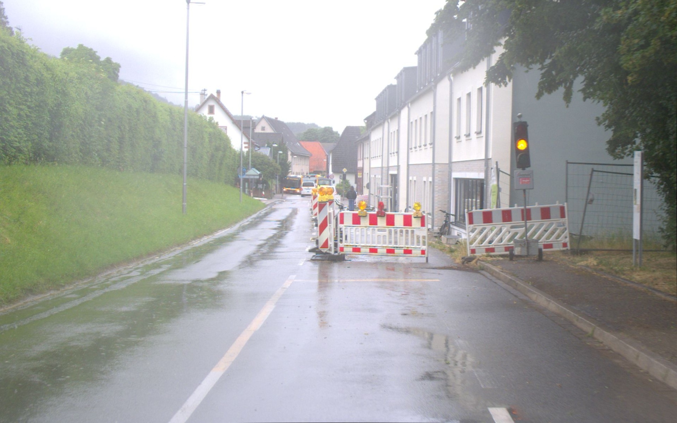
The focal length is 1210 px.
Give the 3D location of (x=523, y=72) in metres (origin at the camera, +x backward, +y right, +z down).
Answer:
(-27.14, 4.22, -3.00)

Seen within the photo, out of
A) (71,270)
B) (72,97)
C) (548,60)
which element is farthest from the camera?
(72,97)

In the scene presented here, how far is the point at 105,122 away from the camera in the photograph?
142 ft

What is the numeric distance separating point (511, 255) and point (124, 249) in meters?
8.12

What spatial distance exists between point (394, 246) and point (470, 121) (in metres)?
15.4

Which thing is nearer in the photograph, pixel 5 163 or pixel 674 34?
pixel 674 34

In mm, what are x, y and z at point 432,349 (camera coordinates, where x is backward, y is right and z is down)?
(-26490, 2121, 3089)

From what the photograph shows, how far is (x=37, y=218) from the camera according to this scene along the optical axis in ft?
74.8

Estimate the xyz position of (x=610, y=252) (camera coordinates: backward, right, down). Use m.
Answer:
(-25.07, 5.70, 0.93)

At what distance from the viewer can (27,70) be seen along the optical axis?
31.5 m

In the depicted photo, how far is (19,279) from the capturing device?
1730 cm

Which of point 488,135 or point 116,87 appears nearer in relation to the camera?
point 488,135

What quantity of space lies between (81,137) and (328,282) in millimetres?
15138

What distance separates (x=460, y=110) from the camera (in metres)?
47.6

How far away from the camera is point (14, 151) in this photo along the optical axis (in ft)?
102

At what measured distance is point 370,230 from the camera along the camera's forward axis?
26.6 m

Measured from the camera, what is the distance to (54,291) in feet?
60.0

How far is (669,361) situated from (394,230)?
54.2 feet

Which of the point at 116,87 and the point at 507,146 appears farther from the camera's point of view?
the point at 116,87

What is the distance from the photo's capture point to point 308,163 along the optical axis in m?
27.0

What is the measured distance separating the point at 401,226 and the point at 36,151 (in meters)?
11.8

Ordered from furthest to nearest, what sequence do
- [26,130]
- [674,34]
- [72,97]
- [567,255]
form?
[72,97] → [26,130] → [567,255] → [674,34]

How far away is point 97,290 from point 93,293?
0.09 meters
